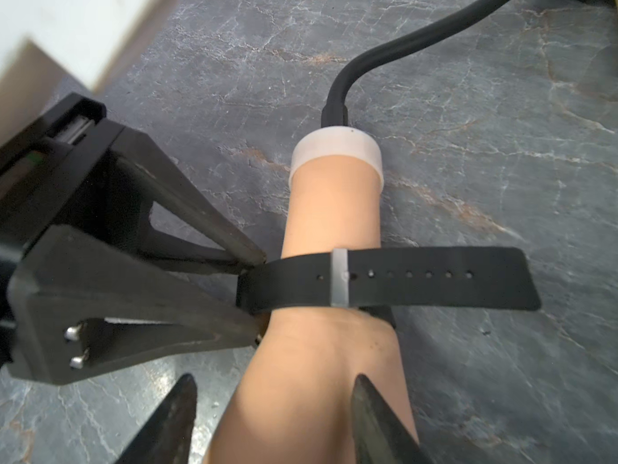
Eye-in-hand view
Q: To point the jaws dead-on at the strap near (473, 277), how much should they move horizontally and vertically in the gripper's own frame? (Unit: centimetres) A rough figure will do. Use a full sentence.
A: The alignment correction needed for the strap near (473, 277) in the gripper's own frame is 7 cm to the right and 3 cm up.
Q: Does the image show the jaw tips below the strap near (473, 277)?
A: Yes.
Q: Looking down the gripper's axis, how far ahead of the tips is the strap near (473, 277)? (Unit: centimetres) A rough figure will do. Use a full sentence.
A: The fingertips would draw even with the strap near (473, 277) after a forward move of 2 cm.
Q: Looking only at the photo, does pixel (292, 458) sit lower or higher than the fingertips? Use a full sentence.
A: In the photo, pixel (292, 458) appears lower than the fingertips.
